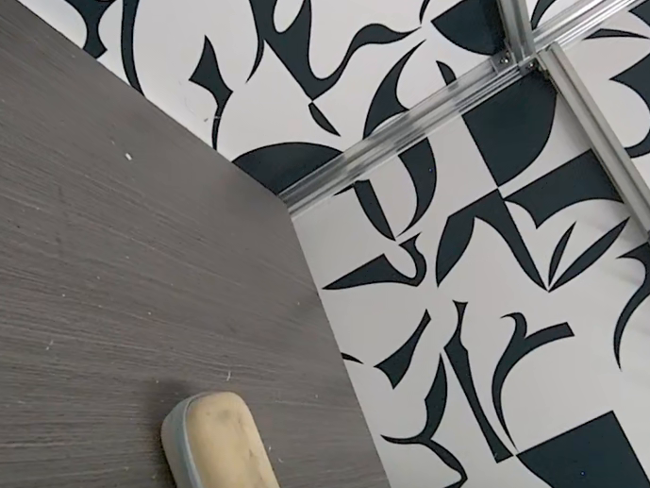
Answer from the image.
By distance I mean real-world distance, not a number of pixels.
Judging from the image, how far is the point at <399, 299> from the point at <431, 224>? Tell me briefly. Around 116 mm.
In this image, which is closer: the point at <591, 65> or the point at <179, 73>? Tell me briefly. the point at <179, 73>
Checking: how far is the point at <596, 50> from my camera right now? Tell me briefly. Its depth is about 914 mm.
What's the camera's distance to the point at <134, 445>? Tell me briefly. Roughly 409 mm from the viewpoint.
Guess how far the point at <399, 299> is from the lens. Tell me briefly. That's 934 mm.
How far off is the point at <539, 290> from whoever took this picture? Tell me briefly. The depth is 859 mm.
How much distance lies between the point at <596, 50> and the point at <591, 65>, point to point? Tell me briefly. They're about 22 mm apart.
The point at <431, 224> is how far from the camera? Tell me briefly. 946 mm.
